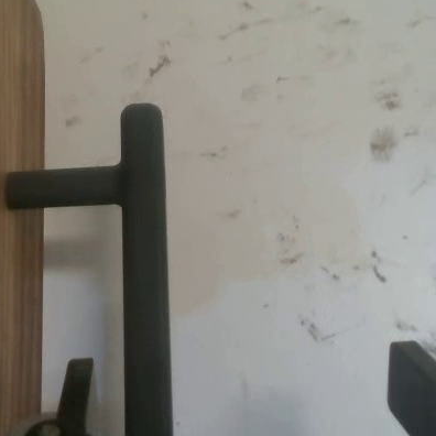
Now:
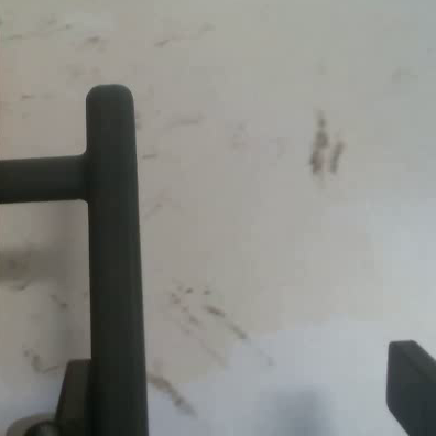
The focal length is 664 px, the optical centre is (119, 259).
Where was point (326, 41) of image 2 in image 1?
out of view
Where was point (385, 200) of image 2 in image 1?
out of view
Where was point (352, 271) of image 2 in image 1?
out of view
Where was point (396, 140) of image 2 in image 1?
out of view
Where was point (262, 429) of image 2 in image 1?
out of view
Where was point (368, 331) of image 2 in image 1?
out of view
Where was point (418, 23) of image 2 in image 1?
out of view
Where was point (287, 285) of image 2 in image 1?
out of view
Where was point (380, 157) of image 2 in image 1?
out of view
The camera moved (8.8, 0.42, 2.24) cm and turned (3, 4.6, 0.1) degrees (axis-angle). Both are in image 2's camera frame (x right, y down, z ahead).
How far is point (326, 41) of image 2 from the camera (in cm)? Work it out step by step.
In image 1: out of view, so can't triangulate
Estimated depth ≈ 27.9 cm
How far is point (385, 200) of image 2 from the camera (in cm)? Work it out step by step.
In image 1: out of view, so can't triangulate
Estimated depth ≈ 25.9 cm
